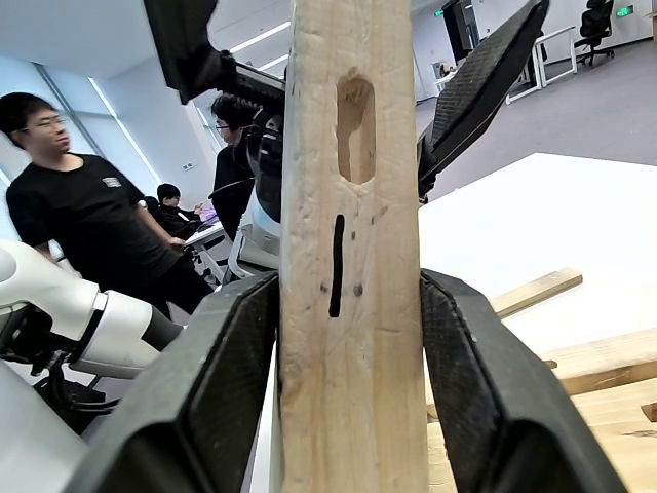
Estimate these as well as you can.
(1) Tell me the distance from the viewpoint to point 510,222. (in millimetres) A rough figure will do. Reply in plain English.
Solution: It's roughly 536 mm from the lens.
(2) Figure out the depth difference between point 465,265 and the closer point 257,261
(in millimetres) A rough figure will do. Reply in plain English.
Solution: 221 mm farther.
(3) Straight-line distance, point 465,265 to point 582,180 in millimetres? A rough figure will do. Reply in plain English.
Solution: Best guess: 278 mm.
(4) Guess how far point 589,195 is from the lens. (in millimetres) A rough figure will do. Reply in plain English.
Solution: Point 589,195 sits about 496 mm away.
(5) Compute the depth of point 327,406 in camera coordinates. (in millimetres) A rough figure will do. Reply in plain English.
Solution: 83 mm from the camera.
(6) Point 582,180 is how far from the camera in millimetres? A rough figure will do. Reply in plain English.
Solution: Roughly 544 mm from the viewpoint.
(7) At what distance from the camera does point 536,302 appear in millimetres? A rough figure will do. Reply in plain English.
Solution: That's 361 mm.
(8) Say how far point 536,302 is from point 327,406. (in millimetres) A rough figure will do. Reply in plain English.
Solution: About 362 mm, straight-line.
